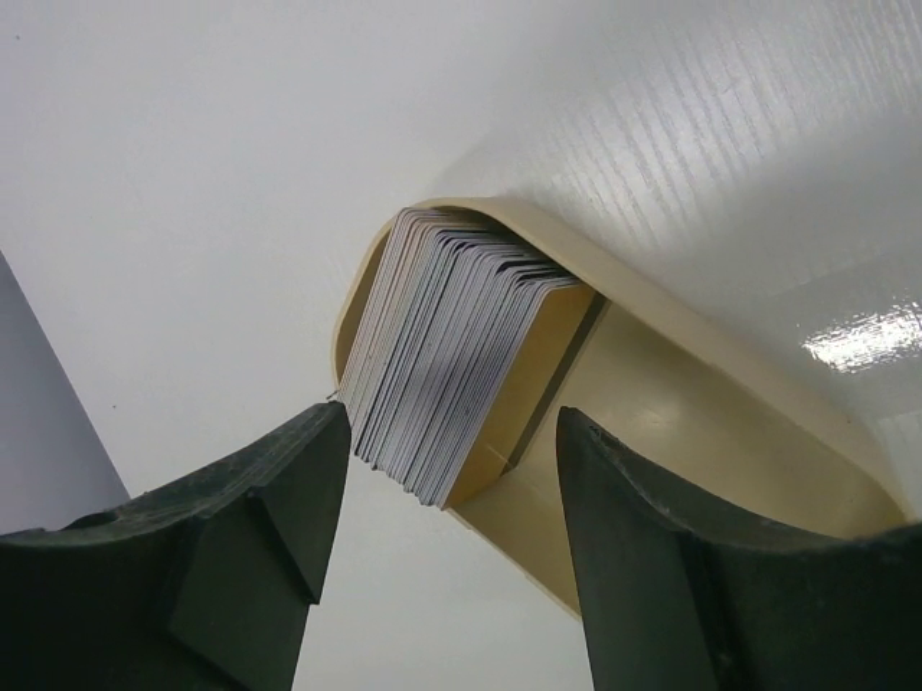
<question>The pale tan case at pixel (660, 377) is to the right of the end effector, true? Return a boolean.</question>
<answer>True</answer>
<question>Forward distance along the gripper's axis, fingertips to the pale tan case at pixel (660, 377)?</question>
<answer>About 3.9 cm.</answer>
